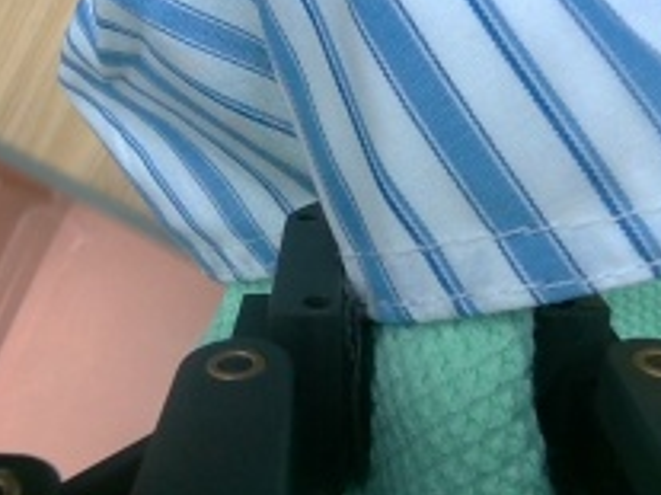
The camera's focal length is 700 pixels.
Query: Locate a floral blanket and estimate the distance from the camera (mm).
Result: I can't answer that: there isn't a floral blanket in the photo.
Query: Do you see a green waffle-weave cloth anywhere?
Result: yes
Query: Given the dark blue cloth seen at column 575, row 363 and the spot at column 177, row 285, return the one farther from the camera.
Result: I don't see the dark blue cloth anywhere in the frame.
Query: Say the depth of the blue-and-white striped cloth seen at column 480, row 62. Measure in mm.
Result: 76 mm
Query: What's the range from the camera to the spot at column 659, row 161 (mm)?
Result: 73 mm
